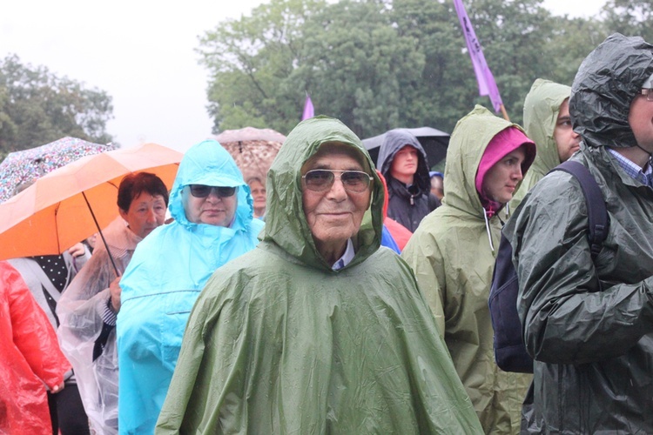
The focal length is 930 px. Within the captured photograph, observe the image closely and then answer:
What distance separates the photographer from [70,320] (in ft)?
18.1

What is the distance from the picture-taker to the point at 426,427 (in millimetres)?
3016

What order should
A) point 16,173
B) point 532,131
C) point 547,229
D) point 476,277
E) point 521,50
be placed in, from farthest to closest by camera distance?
point 521,50, point 16,173, point 532,131, point 476,277, point 547,229

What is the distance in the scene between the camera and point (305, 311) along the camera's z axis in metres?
2.92

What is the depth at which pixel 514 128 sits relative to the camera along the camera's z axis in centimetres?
469

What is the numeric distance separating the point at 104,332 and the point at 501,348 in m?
2.98

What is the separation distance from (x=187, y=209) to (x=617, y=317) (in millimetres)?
2676

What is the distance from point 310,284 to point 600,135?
3.39 feet

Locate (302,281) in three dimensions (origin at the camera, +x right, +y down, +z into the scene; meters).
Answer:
(-0.08, 0.20, 2.98)

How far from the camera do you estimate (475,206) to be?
15.0 ft

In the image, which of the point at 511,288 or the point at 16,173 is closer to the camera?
the point at 511,288

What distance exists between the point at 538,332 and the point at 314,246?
0.74 metres

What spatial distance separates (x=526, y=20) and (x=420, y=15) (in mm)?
5749

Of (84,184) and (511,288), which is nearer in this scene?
(511,288)

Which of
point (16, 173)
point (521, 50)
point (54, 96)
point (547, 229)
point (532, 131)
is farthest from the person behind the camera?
point (521, 50)

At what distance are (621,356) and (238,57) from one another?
183 feet

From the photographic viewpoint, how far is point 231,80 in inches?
2227

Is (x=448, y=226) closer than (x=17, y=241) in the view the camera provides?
Yes

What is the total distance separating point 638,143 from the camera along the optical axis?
293 centimetres

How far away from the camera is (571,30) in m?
50.8

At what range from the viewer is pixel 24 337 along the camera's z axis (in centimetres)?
559

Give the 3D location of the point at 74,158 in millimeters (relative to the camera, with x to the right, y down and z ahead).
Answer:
(-1718, -401, 6367)

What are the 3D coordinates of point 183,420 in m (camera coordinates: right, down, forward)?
(-0.45, 0.64, 2.96)
